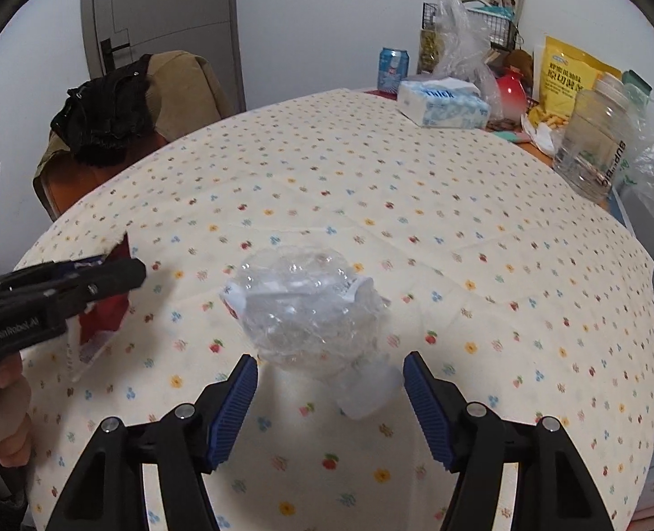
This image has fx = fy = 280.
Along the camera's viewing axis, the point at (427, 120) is 14.3 inches out.
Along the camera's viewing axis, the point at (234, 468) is 3.9 inches out.
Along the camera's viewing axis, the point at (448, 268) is 7.2 inches out.
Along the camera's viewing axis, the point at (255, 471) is 3.9 inches out.
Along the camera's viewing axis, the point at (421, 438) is 4.4 inches out.
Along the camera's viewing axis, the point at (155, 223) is 8.6 inches out.
